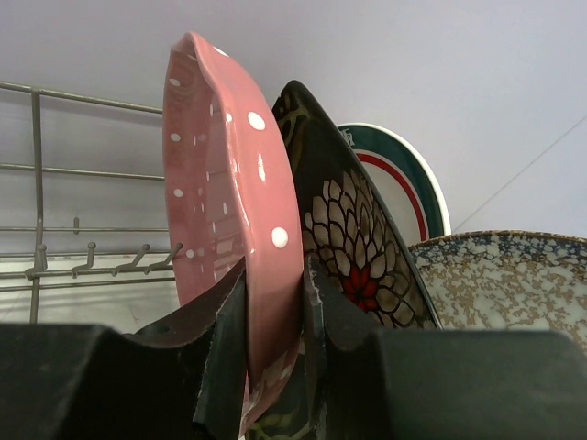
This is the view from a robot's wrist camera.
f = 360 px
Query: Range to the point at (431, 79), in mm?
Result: 330
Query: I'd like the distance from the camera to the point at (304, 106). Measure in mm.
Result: 221
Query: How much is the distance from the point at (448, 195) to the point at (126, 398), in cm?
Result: 52.7
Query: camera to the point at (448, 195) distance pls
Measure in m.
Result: 0.508
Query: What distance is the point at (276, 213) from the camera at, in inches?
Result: 4.6
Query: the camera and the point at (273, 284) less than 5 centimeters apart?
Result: No
